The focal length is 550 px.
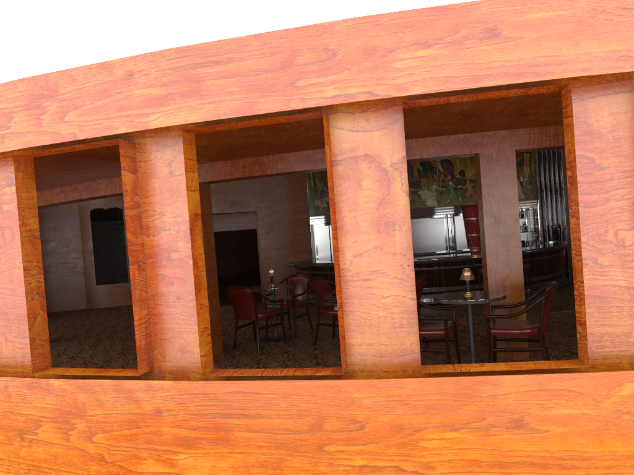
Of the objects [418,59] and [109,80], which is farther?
[109,80]

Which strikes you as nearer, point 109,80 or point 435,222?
point 109,80

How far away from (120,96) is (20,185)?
101 cm

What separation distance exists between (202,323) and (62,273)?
10.8 metres

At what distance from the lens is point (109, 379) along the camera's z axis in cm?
359

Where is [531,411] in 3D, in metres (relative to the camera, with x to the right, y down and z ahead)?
(1.09, 0.84, 2.78)

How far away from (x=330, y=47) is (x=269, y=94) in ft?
1.34

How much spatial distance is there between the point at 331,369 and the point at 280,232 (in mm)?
11413

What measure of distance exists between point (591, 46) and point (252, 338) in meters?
5.86

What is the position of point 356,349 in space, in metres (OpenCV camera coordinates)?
(0.23, 0.60, 3.14)

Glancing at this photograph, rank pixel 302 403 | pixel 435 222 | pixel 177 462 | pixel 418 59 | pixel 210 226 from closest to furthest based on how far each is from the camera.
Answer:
1. pixel 418 59
2. pixel 302 403
3. pixel 177 462
4. pixel 210 226
5. pixel 435 222

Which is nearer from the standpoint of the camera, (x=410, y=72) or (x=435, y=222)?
(x=410, y=72)

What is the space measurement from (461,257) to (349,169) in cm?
908

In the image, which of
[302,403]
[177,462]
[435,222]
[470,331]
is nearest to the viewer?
[302,403]

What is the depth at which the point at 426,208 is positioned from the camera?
48.7 feet

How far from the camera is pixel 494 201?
5359 mm

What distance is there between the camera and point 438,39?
2.79 metres

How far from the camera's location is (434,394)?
285 cm

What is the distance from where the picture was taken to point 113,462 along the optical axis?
11.0 ft

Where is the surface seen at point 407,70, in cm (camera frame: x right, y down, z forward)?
(46, -89, 282)

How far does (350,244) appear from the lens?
10.2ft

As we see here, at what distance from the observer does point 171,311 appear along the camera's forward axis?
3.42 m

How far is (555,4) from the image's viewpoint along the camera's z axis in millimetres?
2693
